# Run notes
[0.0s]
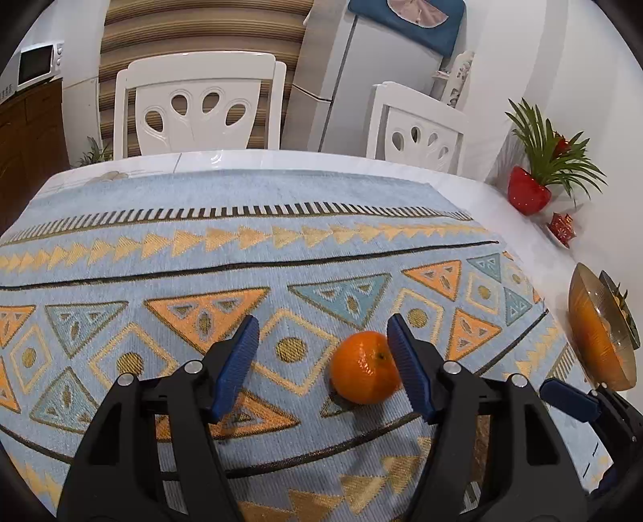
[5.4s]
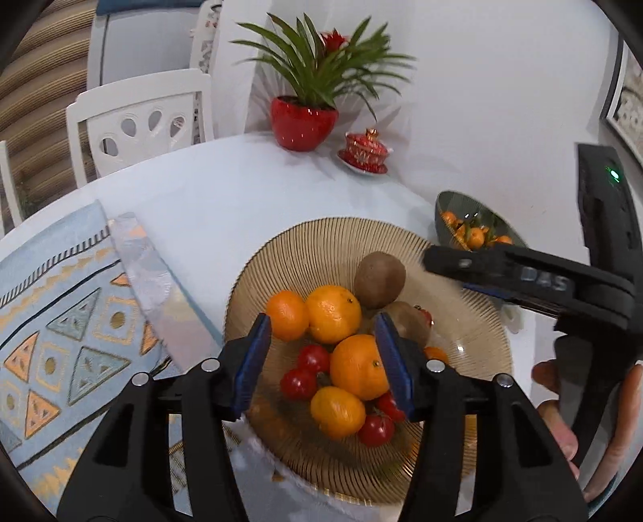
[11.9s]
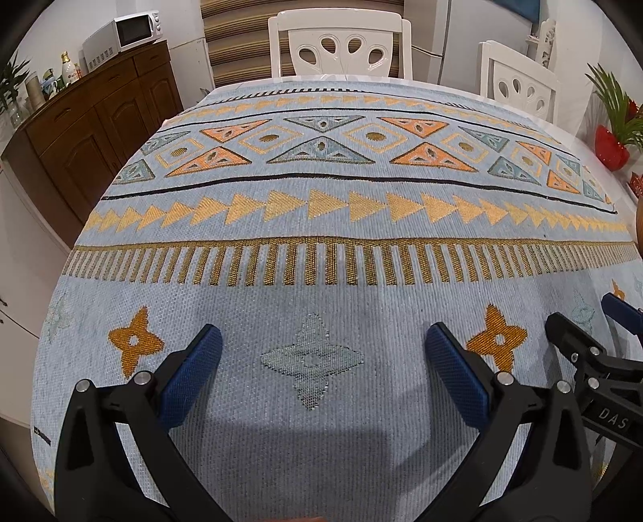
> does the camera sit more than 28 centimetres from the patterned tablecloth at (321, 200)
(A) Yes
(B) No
(B)
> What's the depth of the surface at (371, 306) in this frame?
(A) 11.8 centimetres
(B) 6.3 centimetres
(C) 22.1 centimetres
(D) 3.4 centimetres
(A)
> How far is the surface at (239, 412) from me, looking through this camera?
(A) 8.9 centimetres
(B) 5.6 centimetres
(A)
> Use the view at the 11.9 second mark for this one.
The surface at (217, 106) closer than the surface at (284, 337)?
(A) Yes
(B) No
(B)
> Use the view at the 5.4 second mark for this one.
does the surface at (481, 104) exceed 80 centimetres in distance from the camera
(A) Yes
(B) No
(B)
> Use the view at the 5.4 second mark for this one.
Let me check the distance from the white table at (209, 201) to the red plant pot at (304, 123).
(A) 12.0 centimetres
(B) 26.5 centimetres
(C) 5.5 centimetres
(B)
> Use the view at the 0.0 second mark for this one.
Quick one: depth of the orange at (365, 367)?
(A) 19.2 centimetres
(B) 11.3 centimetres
(B)
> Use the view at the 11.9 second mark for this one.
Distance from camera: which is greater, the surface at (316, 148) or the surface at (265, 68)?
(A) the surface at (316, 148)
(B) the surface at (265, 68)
(B)
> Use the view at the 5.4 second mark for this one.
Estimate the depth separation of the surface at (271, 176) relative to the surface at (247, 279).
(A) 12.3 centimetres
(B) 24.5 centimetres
(B)
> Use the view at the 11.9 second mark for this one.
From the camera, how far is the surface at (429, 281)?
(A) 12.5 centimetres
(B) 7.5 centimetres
(A)
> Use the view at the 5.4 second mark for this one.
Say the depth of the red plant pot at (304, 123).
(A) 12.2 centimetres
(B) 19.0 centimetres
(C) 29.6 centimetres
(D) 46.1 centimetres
(D)
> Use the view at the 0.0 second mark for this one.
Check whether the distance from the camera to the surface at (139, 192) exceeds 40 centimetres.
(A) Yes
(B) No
(B)
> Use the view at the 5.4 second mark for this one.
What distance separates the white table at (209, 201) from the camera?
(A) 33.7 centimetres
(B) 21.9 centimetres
(A)
